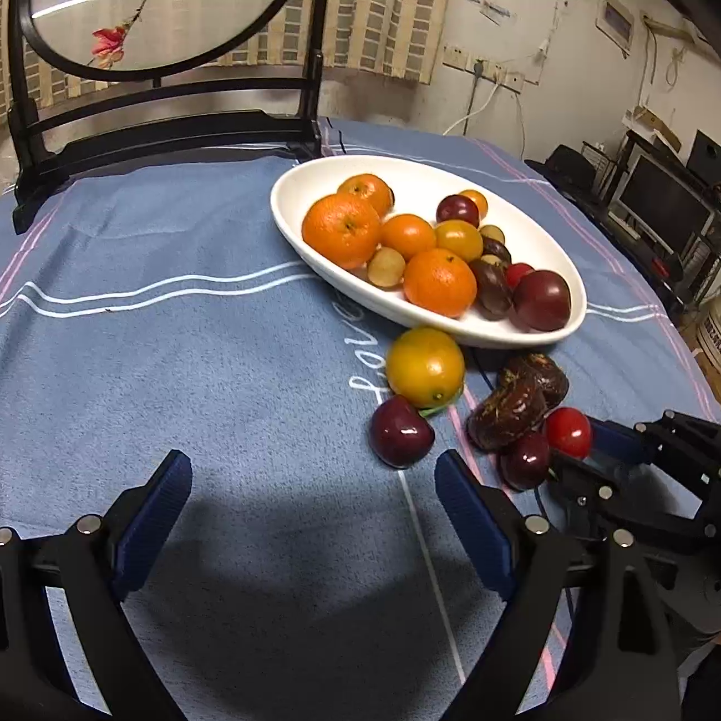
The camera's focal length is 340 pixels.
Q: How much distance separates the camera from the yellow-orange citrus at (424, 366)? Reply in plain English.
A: 14.2 cm or so.
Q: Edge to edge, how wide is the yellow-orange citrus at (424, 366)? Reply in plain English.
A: Somewhere near 3.9 cm.
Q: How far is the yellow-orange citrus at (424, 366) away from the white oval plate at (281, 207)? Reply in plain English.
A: Straight line: 14.8 cm.
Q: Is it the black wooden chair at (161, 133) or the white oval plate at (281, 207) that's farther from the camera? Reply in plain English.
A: That's the black wooden chair.
